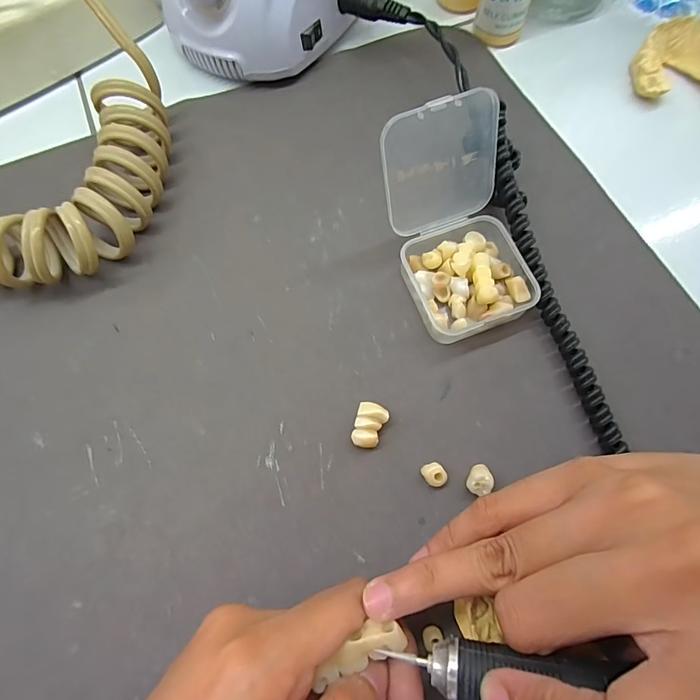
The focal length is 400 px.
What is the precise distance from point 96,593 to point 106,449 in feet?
0.193

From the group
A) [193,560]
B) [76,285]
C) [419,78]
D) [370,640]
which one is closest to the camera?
[370,640]

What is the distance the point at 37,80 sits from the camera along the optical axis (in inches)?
10.25

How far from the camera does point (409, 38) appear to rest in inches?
10.76

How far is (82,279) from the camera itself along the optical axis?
0.219m

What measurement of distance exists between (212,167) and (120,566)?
0.212m

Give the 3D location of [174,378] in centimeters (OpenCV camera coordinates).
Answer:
(-8.7, 1.4, 19.8)

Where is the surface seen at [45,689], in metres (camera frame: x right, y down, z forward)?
(-0.119, 0.133, 0.156)

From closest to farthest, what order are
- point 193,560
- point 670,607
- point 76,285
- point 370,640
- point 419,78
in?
point 670,607 < point 370,640 < point 193,560 < point 76,285 < point 419,78

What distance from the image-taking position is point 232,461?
7.25 inches

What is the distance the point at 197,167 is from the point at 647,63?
0.924 ft

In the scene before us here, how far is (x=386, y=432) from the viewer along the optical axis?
18.8 cm

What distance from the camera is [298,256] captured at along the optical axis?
21.9cm

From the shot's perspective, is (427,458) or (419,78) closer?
(427,458)

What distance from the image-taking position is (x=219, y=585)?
168 millimetres

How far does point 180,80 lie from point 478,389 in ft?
0.905

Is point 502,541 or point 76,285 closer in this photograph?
point 502,541

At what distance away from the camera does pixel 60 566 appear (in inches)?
6.72

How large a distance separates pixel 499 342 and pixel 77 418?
0.208 metres

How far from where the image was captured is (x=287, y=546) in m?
0.171

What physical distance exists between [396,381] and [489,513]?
2.91 inches

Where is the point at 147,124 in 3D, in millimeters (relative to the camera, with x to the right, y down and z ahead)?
(-110, -123, 218)
